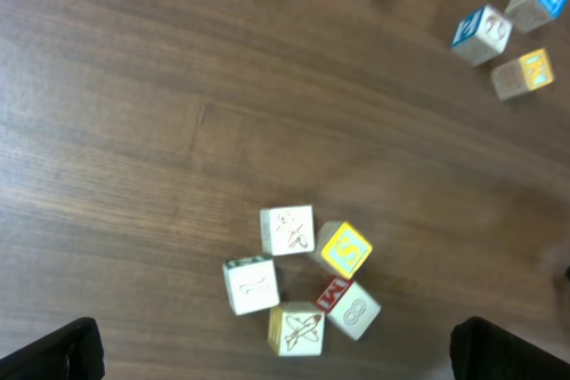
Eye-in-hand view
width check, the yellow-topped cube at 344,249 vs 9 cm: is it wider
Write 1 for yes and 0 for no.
0
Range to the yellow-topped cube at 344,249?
25.8 cm
